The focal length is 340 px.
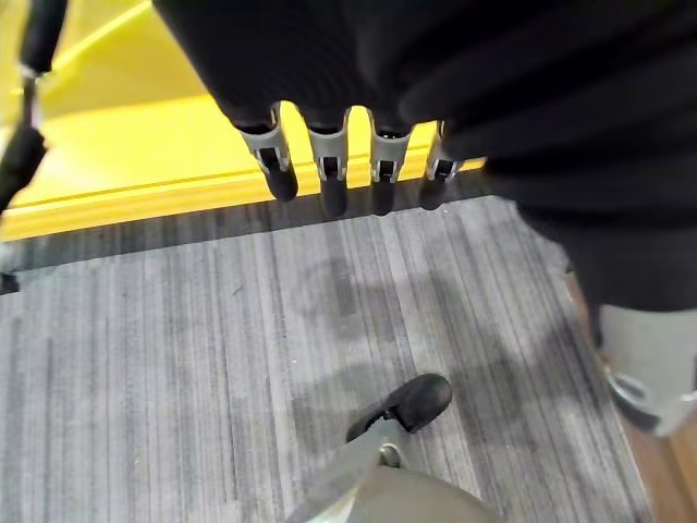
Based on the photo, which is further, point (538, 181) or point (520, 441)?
point (520, 441)

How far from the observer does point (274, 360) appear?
54.5cm

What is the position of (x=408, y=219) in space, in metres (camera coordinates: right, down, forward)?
(0.093, -0.113, 0.620)

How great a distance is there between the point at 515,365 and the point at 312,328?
33.7cm

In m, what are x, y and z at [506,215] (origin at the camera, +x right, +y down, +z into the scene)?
(0.274, -0.122, 0.628)

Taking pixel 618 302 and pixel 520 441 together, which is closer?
pixel 618 302

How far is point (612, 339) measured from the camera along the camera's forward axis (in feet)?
0.311

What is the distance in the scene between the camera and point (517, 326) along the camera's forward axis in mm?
573

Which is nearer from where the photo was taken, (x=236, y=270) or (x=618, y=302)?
(x=618, y=302)

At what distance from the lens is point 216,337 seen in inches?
21.81

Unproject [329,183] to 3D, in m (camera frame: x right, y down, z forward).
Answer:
(-0.013, -0.045, 0.155)

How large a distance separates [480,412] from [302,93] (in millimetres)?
559

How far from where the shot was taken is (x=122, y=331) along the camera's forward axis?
1.804 ft

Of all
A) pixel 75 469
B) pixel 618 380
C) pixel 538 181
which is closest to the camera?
pixel 538 181

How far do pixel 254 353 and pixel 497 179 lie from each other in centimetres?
53.0

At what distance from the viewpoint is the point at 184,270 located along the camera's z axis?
1.906 ft

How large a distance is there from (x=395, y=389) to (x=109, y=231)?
55.7cm

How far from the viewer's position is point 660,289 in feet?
0.235

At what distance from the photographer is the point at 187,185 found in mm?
419

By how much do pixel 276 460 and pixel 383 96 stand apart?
0.543m

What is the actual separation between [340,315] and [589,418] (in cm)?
42.3

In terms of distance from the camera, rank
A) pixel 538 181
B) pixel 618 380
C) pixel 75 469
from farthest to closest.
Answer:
pixel 75 469 > pixel 618 380 > pixel 538 181

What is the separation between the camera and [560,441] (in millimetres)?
526
